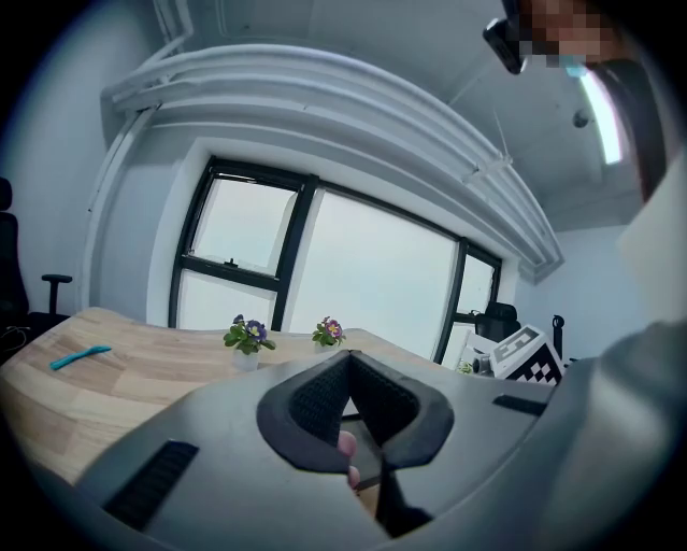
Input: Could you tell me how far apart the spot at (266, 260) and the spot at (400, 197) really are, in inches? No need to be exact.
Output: 45
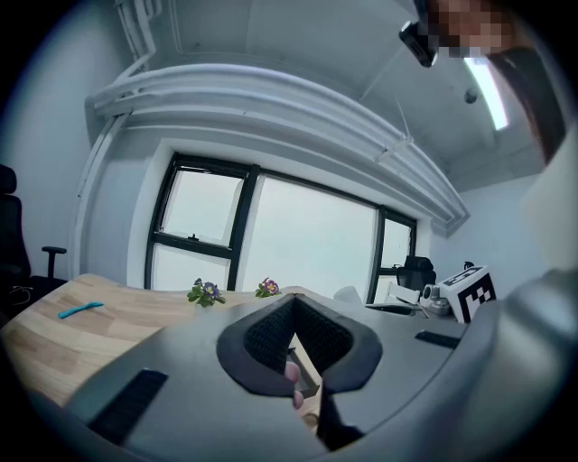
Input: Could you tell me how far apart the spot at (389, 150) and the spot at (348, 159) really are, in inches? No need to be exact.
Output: 16
